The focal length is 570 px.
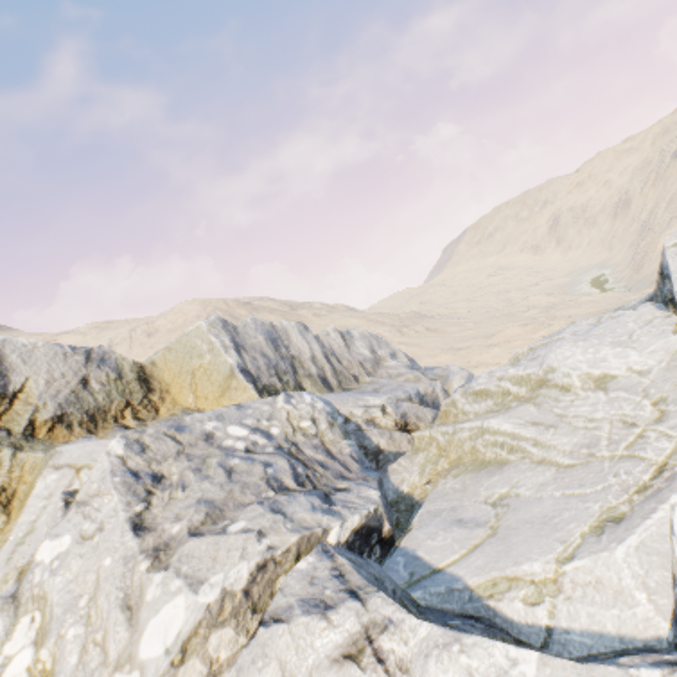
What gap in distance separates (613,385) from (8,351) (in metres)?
17.1

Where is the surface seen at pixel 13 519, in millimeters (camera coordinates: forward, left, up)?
(16414, 8246, -4582)

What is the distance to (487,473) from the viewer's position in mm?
12114

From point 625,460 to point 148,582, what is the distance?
23.6 feet

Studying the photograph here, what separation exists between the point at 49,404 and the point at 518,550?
15062 mm

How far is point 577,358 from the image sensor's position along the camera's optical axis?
12.4 m

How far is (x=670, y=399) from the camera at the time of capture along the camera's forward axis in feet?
31.5

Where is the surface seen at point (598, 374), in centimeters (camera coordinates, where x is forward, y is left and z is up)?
(1150, -543, -74)

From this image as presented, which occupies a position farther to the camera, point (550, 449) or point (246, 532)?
point (550, 449)

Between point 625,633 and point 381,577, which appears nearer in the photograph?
point 625,633

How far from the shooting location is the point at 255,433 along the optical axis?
13.9 meters

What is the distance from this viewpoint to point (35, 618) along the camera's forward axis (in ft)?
31.2

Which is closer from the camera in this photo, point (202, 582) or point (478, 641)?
point (478, 641)

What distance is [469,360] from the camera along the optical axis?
51.5 m

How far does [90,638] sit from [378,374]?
19471mm

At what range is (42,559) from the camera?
10081 mm

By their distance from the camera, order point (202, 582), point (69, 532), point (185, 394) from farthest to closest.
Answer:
point (185, 394) → point (69, 532) → point (202, 582)

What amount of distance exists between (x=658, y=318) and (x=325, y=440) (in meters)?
8.59

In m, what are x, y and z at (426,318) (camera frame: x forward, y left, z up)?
(78.07, -12.35, 2.82)

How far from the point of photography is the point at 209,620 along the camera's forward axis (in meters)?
7.87

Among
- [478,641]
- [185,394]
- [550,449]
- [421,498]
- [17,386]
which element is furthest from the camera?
[185,394]

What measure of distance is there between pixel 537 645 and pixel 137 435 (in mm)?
8045

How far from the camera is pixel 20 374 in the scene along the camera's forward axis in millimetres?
18493
